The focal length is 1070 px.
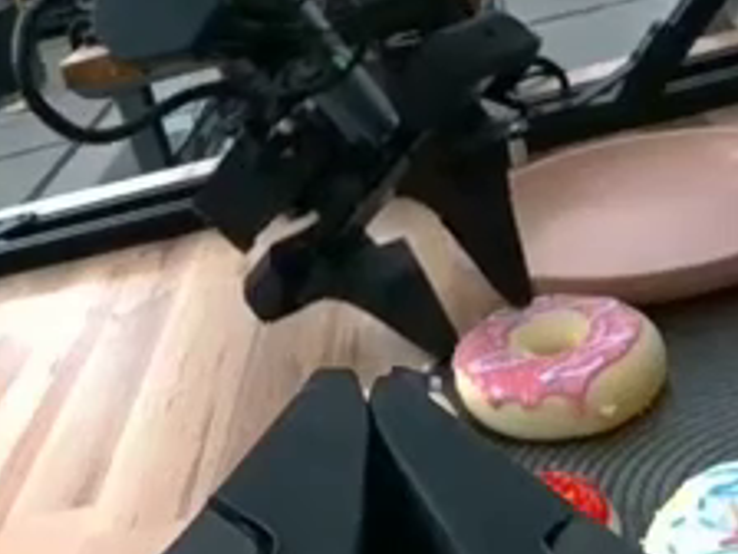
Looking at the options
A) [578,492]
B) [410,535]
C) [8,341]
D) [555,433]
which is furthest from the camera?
[8,341]

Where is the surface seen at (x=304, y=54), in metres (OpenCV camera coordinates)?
(-0.029, -0.097, 0.463)

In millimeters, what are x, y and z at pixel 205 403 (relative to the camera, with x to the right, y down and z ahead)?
(-84, 64, 538)

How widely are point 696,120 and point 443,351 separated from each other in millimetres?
332

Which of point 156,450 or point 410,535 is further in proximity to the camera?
point 156,450

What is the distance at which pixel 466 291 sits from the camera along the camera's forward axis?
0.576 meters

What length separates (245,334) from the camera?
60.3cm

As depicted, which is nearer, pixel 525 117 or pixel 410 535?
pixel 410 535

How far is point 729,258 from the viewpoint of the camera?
48.8 centimetres

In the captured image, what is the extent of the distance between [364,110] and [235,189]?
64mm

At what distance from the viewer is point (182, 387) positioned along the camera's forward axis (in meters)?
0.560

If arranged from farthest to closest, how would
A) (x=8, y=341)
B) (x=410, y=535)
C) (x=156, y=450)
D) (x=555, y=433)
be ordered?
(x=8, y=341) > (x=156, y=450) > (x=555, y=433) > (x=410, y=535)

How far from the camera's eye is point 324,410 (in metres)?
0.093

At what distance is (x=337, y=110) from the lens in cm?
45.4

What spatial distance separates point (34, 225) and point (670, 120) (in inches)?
19.80

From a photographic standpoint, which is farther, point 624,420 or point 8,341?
point 8,341

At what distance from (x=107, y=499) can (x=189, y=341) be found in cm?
15.2

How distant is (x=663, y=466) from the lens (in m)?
0.400

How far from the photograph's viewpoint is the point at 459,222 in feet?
1.518

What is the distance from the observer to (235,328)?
61.2 cm

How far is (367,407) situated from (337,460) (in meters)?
0.012

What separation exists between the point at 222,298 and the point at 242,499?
0.591 meters

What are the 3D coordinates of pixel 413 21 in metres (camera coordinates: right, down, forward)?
(0.028, -0.173, 0.722)
